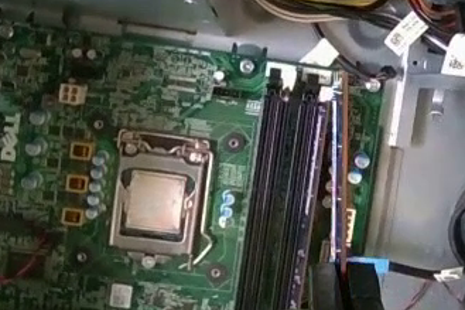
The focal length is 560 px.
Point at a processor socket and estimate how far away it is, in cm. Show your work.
Pixel: (166, 169)
Edge pixels: (155, 254), (166, 134)
Size in the image = √((166 − 155)² + (254 − 134)²) = 121 px
Real size ≈ 6.8 cm
Depth = focal length × real size / size in the image = 560 × 6.8 / 121 = 31.5 cm
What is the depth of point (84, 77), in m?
0.31
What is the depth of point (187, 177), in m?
0.31
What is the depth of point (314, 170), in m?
0.30
